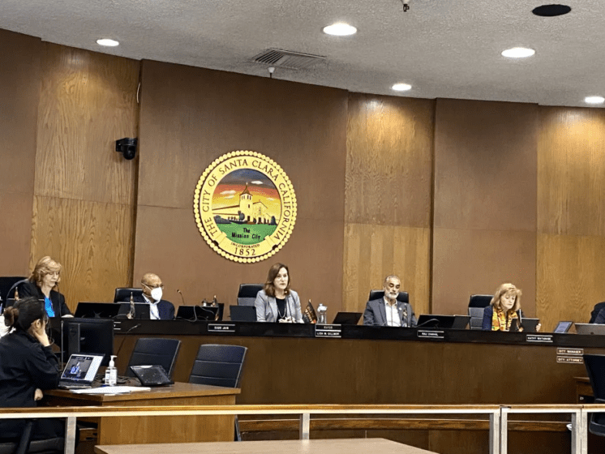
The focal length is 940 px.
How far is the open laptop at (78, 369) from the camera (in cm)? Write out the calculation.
Edges: (59, 385), (103, 355)
Real size ≈ 27.9 cm
Size in pixels = √((103 − 59)² + (385 − 355)²) = 53 px
Distance = focal length × real size / size in pixels = 940 × 27.9 / 53 = 494.8 cm
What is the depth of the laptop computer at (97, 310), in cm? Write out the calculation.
Edges: (75, 310), (118, 311)
Real size ≈ 29.5 cm
Size in pixels = √((118 − 75)² + (311 − 310)²) = 43 px
Distance = focal length × real size / size in pixels = 940 × 29.5 / 43 = 644.9 cm
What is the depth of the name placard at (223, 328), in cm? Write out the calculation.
Edges: (207, 327), (235, 328)
Real size ≈ 20.1 cm
Size in pixels = √((235 − 207)² + (328 − 327)²) = 28 px
Distance = focal length × real size / size in pixels = 940 × 20.1 / 28 = 674.8 cm
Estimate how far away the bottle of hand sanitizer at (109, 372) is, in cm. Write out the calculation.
Edges: (111, 355), (109, 386)
Real size ≈ 16.2 cm
Size in pixels = √((111 − 109)² + (386 − 355)²) = 31 px
Distance = focal length × real size / size in pixels = 940 × 16.2 / 31 = 491.2 cm
